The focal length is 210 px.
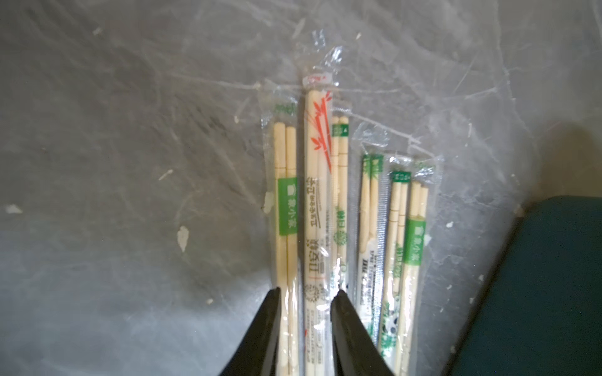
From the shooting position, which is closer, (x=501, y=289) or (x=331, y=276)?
(x=331, y=276)

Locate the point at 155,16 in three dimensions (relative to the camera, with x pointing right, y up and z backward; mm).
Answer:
(-60, 64, -86)

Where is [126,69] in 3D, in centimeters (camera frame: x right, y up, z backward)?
(-7.2, 4.4, -8.5)

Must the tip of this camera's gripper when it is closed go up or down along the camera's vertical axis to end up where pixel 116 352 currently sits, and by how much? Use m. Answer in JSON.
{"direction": "down", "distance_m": 0.021}

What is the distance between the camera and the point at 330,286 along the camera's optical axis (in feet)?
0.392

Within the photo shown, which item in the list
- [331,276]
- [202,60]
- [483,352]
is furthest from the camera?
[483,352]

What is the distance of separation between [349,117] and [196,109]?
76 millimetres

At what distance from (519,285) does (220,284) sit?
19.3 centimetres

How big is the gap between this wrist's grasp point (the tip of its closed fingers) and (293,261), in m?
0.020

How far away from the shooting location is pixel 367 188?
12.0 centimetres

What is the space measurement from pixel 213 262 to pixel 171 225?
0.98 inches

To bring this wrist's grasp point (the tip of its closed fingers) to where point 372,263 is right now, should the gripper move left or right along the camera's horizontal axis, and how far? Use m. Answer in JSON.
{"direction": "right", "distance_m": 0.042}

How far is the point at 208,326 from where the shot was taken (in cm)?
10.4

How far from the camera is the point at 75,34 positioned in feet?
0.262

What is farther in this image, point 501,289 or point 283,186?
point 501,289

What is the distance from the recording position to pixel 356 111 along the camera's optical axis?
11.6 cm

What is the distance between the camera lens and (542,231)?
14.5 centimetres

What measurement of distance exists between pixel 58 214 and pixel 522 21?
28.3 centimetres

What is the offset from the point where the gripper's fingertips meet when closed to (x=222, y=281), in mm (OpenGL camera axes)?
(-39, 5, -9)

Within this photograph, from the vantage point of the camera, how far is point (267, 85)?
102mm

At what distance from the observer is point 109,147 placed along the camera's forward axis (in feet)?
0.283

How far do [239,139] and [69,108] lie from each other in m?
0.064

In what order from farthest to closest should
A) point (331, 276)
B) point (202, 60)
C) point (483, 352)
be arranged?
point (483, 352), point (331, 276), point (202, 60)

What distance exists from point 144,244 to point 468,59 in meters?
0.208

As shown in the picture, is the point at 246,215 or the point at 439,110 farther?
the point at 439,110

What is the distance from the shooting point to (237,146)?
0.100 meters

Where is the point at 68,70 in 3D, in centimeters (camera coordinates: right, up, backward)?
(-9.0, 4.0, -8.0)
